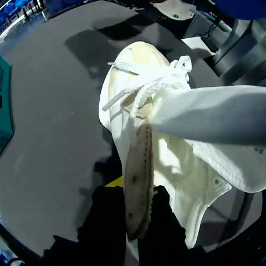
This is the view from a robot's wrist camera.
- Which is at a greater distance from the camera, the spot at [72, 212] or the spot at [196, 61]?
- the spot at [196, 61]
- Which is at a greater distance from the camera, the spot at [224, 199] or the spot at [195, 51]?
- the spot at [195, 51]
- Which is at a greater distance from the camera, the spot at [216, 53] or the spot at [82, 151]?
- the spot at [216, 53]
